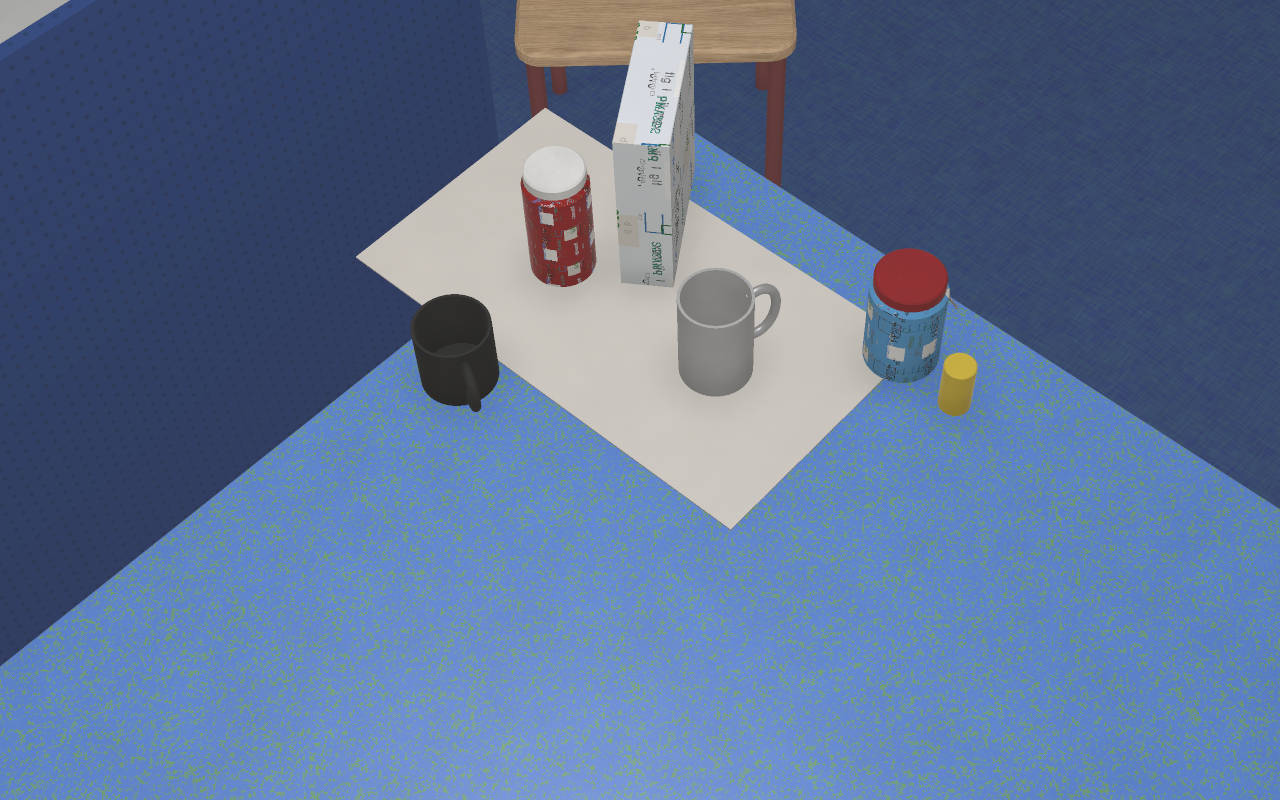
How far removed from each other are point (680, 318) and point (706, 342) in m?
0.035

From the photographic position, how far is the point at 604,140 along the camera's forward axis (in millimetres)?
3357

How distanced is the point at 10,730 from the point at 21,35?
66.1 cm

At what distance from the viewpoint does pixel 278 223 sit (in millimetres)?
2195

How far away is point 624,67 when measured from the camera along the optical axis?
3.468 m

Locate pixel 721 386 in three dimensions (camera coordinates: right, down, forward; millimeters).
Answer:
(81, -13, 1830)

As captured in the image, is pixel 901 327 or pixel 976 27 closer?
pixel 901 327

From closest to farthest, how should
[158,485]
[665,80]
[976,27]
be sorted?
[665,80] < [158,485] < [976,27]

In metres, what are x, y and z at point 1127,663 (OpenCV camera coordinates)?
(0.440, 0.238, 1.653)

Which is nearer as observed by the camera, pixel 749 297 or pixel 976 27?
pixel 749 297

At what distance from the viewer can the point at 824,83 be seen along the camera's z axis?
11.238ft

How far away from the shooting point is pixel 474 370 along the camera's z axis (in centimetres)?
181.0

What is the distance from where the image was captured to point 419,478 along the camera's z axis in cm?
179.8

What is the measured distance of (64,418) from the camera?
6.896 ft

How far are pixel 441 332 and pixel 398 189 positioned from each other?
1.708 feet

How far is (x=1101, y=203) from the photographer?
322.6cm

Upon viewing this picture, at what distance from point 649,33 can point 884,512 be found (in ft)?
1.762
